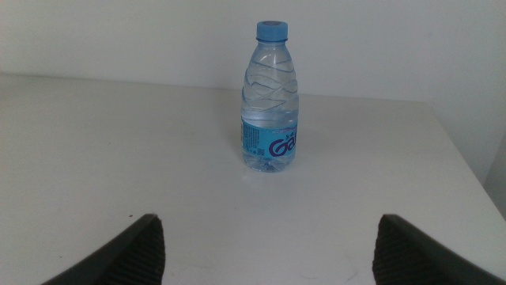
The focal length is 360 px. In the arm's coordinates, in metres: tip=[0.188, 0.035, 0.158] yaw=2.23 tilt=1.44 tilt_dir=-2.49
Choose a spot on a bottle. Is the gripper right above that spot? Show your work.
Bottle: pixel (269, 110)
Going straight down, the gripper lands: below the image
Offset right in the image ≈ 0.012 m
Offset up in the image ≈ 0.264 m
Image right, in the arm's axes = (cos(yaw), sin(yaw)) = (cos(2.23), sin(2.23)) = (-0.612, 0.790)
Image up, in the arm's axes = (-sin(yaw), cos(yaw)) = (-0.790, -0.612)
Move = offset right × image right + offset up × image up = 0.012 × (-0.612, 0.790) + 0.264 × (-0.790, -0.612) = (-0.216, -0.152) m
New position = tip + move = (0.188, 0.035) + (-0.216, -0.152) = (-0.028, -0.117) m
Length of the move = √((-0.216)² + (-0.152)²) = 0.264 m
Lined up (within 0.02 m)? 0.264 ≥ 0.02, so no
